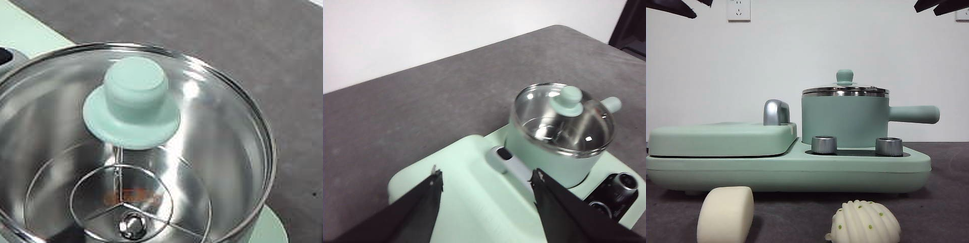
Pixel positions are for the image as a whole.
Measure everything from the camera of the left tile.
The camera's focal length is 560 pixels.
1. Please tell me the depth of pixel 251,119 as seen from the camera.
319 millimeters.
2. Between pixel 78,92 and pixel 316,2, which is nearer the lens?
Pixel 78,92.
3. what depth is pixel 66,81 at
342 millimeters.
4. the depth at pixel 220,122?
332 millimeters.
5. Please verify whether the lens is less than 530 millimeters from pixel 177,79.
Yes.
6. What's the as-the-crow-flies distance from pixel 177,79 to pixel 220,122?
38 millimeters.
